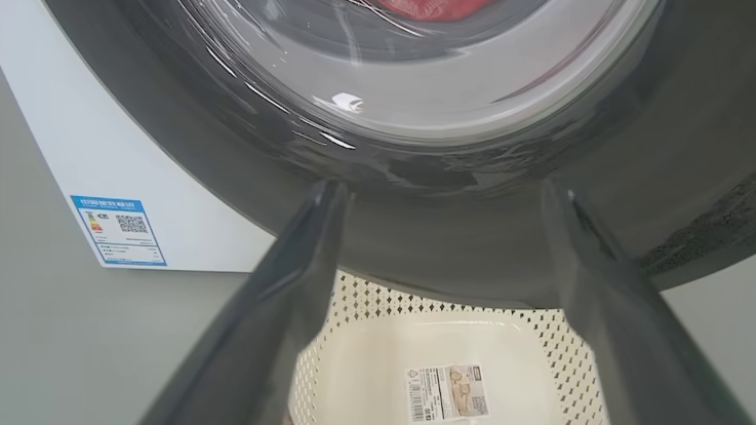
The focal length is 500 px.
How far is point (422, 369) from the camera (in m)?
0.538
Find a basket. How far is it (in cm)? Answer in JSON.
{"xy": [409, 356], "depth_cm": 54.7}
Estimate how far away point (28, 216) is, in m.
0.621
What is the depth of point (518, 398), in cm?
52.5
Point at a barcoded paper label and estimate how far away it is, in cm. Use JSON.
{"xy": [446, 387], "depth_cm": 52.5}
